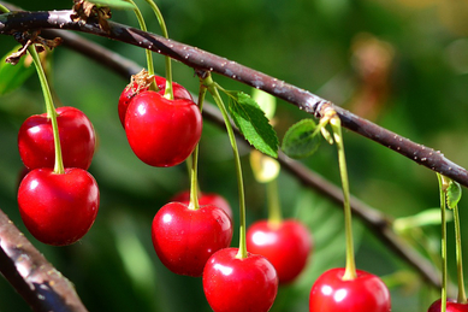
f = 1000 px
<question>Say whether the green leaf at pixel 253,123 is located less than 10 centimetres from the camera that shot this.</question>
<answer>no</answer>
<question>Tell me how far into the scene point 28,271 sits, measured from the camera.</question>
<answer>23.3 centimetres</answer>
<question>Report the depth value at point 65,212.</question>
<answer>24.4 centimetres</answer>
